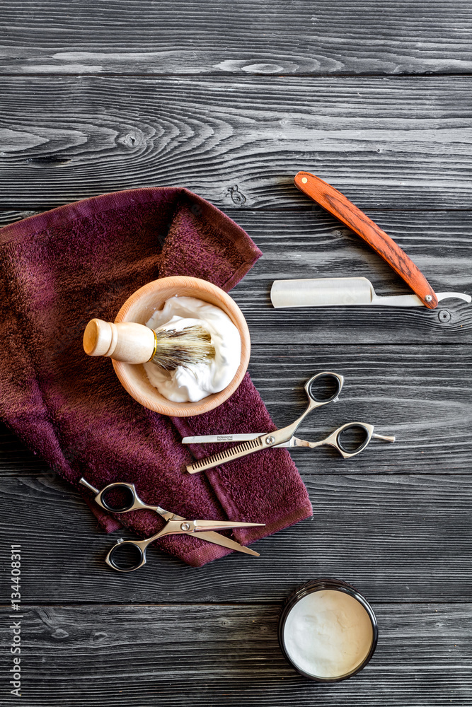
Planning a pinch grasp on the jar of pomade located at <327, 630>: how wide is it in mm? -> Approx. 82 mm.
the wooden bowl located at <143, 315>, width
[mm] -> Approx. 106 mm.
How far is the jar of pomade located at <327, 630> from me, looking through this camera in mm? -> Approx. 597 mm.
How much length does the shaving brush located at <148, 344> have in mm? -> Approx. 95 mm.
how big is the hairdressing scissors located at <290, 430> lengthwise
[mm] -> Approx. 173 mm.
